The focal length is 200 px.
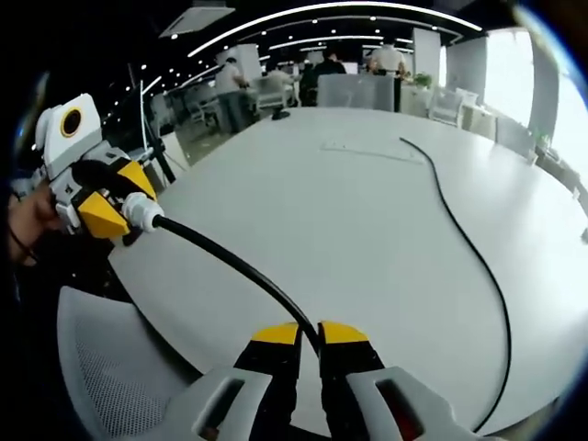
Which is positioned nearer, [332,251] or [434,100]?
[332,251]

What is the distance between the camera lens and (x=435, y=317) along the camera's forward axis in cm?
18.2

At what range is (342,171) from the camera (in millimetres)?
430

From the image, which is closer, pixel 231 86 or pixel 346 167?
pixel 346 167

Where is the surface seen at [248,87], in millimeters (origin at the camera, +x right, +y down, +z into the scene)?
(-932, -2413, 2600)

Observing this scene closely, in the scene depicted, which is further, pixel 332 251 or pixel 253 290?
pixel 332 251

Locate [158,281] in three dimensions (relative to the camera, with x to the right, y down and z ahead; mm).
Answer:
(-263, 97, 273)

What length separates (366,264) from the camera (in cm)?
25.6

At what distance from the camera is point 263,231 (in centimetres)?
32.5

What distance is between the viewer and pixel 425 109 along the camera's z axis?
83.47 inches

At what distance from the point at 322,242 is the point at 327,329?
205 mm

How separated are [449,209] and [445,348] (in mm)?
262

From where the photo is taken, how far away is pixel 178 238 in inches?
13.55

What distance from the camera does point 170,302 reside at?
243mm

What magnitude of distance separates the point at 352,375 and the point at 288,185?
15.55 inches

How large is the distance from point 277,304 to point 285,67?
3661 mm

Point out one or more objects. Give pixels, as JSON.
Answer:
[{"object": "cable", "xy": [231, 261]}, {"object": "gland", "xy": [141, 211]}]

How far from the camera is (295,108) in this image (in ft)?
3.350
